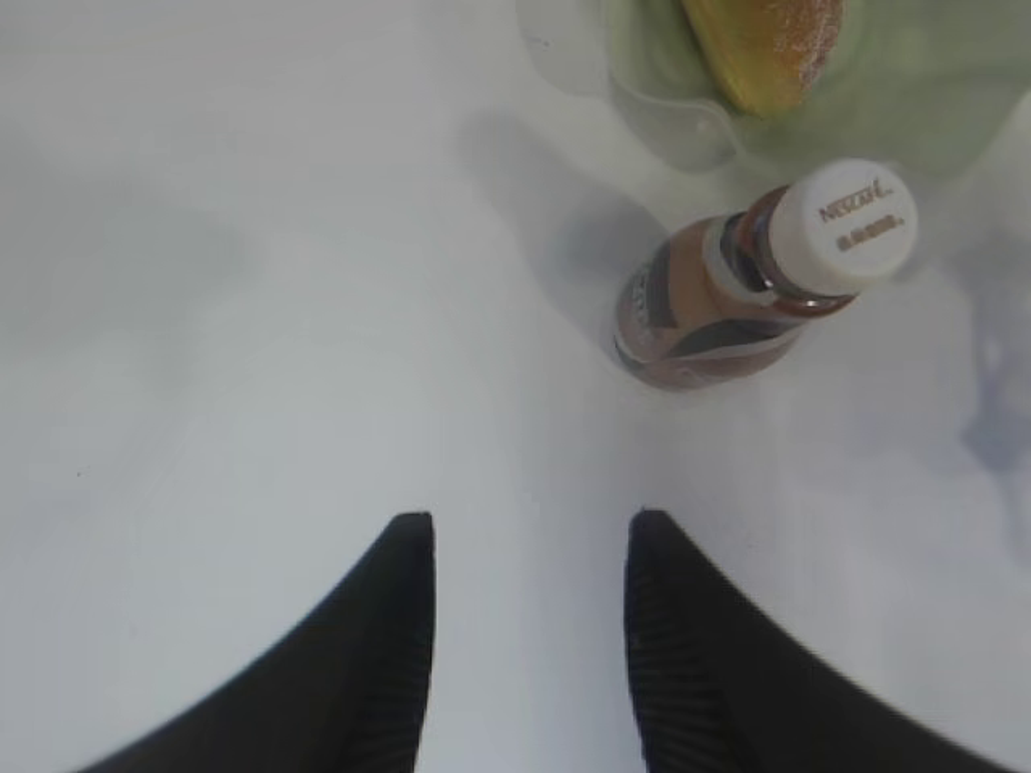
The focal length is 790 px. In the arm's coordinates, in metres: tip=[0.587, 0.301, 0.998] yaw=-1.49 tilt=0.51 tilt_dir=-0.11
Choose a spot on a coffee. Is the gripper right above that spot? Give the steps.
Coffee: at (757, 272)
Where the gripper would land: (469, 501)
Error right in the image ≈ 0.074 m
Error up in the image ≈ 0.069 m
Image right, in the arm's axes = (cos(yaw), sin(yaw)) = (cos(-1.49), sin(-1.49)) = (0.081, -0.997)
Image up, in the arm's axes = (-sin(yaw), cos(yaw)) = (0.997, 0.081)
Move = error right · image right + error up · image up = 0.074 · (0.081, -0.997) + 0.069 · (0.997, 0.081) = (0.075, -0.068) m
New position = tip + move = (0.587, 0.301) + (0.075, -0.068) = (0.662, 0.233) m
Distance to move = √(0.075² + (-0.068)²) = 0.101 m
Lined up (within 0.02 m)? 0.101 ≥ 0.02, so no
